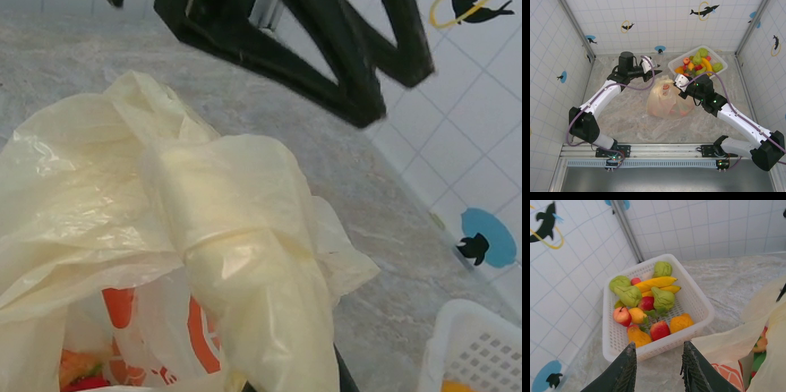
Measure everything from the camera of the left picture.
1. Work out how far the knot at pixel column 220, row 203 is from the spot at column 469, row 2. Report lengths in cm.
Roughly 59.9 centimetres in a straight line.
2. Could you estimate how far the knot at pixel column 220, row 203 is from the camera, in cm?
It's about 8.0 centimetres away.
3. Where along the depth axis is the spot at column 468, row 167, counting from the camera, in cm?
I'd say 58.8 centimetres.
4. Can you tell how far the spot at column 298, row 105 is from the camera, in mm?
About 683 millimetres from the camera.
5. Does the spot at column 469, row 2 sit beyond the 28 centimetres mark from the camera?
Yes.
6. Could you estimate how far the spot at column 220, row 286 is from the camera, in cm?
Roughly 7.4 centimetres.
